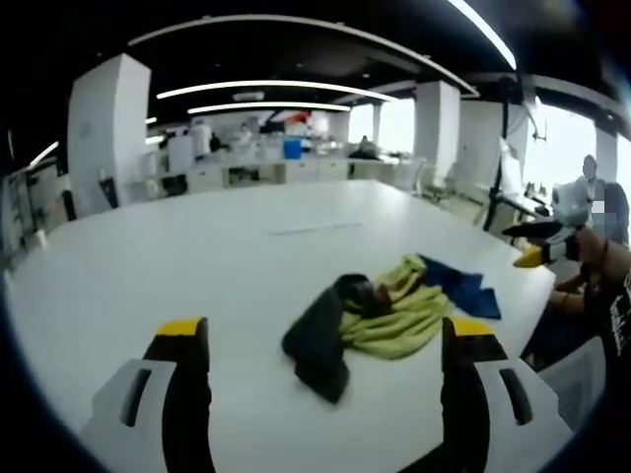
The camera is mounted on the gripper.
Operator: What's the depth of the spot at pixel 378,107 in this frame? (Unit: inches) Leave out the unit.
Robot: 202.1
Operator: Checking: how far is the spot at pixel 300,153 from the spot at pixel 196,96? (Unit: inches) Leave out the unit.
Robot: 174.5
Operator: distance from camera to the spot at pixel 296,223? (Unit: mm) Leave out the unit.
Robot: 638
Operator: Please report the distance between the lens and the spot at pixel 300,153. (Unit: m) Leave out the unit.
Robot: 2.419
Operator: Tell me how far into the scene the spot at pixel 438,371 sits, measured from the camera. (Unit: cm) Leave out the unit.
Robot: 20.2
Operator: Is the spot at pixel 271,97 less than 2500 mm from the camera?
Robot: no
